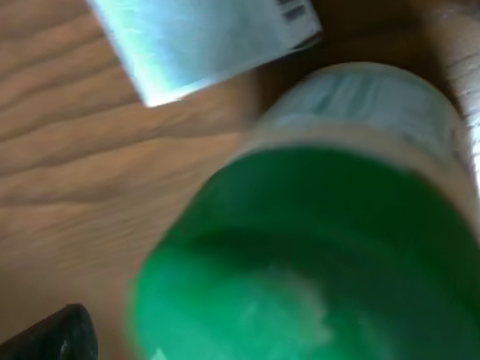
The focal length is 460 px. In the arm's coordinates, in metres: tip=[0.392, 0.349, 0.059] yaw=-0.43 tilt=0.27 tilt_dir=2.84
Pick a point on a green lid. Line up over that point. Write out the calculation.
Green lid: at (311, 306)
Where the gripper would land: (308, 337)
Offset right in the picture ≈ 0.004 m
Offset up in the picture ≈ 0.024 m
Picture right, in the arm's axes = (cos(yaw), sin(yaw)) = (cos(-0.43), sin(-0.43)) = (0.909, -0.417)
Picture up, in the arm's axes = (-sin(yaw), cos(yaw)) = (0.417, 0.909)
Move = offset right × picture right + offset up × picture up = 0.004 × (0.909, -0.417) + 0.024 × (0.417, 0.909) = (0.014, 0.020) m
Target = tip + move = (0.392, 0.349) + (0.014, 0.020) = (0.406, 0.369) m
Length of the move = √(0.014² + 0.020²) = 0.024 m
Lined up to begin with (within 0.02 m)? 0.024 ≥ 0.02, so no
